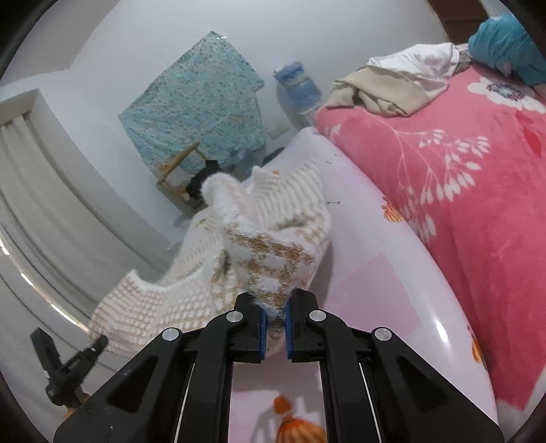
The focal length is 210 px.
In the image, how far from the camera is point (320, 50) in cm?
119.5

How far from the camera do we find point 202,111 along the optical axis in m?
1.52

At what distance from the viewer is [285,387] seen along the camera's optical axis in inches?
6.47

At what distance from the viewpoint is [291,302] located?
0.300 feet

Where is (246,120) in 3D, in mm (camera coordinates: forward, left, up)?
(1608, 270, 872)

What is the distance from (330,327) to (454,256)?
157 millimetres

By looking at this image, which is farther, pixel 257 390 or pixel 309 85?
pixel 309 85

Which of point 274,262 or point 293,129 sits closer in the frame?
point 274,262

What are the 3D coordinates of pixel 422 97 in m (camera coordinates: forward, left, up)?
(0.265, -0.263, 0.233)

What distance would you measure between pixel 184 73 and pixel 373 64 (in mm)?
1645

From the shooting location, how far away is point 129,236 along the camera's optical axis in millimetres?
1437

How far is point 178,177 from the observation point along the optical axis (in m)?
1.66

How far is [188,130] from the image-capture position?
1599 millimetres

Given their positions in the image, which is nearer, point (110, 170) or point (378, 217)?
point (378, 217)

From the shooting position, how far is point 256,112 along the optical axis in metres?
1.57

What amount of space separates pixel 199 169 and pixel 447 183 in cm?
193.5

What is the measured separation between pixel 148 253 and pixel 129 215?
1.249ft

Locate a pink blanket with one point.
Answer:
(460, 191)
